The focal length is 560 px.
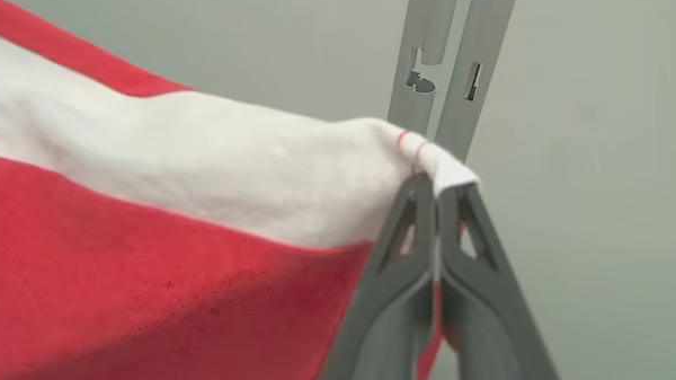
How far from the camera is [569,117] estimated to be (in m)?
0.46

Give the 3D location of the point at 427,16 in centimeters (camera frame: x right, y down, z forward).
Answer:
(7.4, -14.3, 44.5)

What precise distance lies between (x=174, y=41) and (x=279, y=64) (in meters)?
0.10

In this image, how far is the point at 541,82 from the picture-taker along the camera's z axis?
0.45m

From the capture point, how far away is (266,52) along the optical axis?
0.51 metres

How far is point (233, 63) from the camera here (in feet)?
1.72

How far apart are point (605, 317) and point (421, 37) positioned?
1.175 ft

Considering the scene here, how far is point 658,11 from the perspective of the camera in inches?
15.21

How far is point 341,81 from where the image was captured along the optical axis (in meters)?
0.50

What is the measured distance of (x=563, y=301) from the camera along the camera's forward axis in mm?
573

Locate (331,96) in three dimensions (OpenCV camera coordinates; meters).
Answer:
(-0.005, -0.087, 0.516)

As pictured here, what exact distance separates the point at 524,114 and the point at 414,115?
0.10 meters

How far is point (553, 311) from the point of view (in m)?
0.58

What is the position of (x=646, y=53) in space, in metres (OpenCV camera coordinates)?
(0.244, -0.107, 0.405)

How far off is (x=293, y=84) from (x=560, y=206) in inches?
10.90

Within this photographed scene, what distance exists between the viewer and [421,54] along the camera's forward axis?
0.47 m
